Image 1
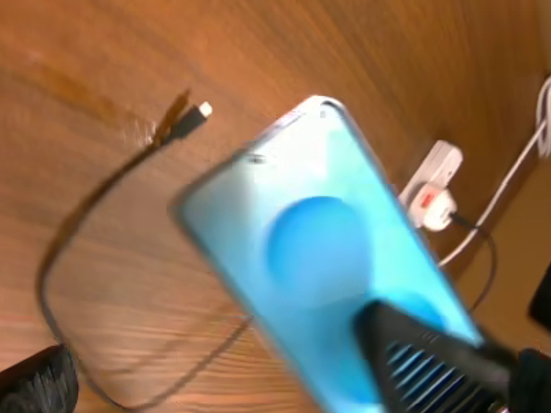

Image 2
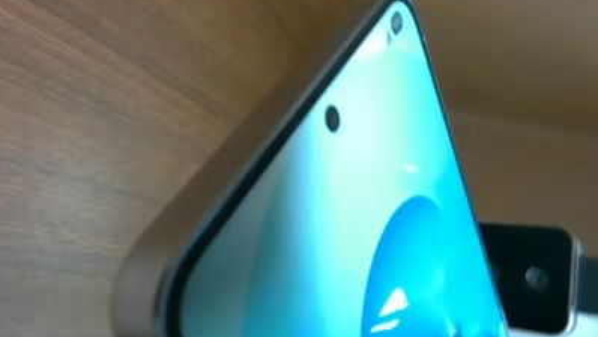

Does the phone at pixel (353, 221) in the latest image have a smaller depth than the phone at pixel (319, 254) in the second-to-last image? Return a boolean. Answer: true
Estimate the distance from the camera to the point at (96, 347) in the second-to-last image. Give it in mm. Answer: about 358mm
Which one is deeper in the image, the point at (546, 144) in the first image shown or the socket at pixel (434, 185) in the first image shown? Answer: the point at (546, 144) in the first image shown
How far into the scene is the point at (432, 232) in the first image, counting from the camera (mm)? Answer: about 670mm
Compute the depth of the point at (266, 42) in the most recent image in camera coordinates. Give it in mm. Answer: about 533mm
